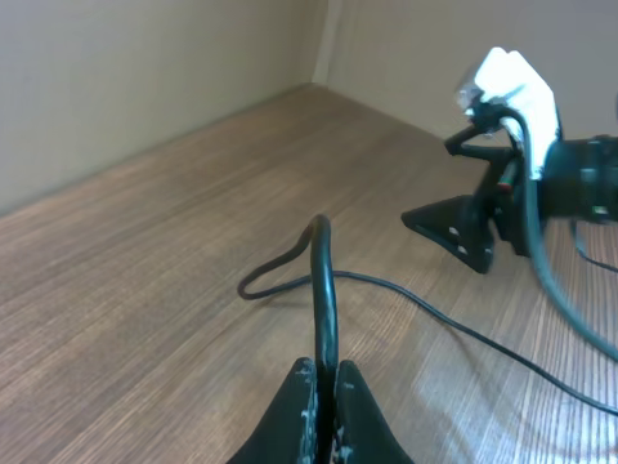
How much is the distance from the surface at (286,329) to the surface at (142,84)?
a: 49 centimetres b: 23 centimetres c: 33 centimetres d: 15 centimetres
c
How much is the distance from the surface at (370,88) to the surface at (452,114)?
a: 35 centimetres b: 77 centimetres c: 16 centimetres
c
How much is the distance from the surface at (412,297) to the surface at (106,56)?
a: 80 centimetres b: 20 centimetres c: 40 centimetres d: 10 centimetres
c
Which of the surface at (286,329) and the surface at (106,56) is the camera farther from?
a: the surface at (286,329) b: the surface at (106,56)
b
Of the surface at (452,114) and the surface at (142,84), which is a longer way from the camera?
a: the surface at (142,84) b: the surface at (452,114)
b
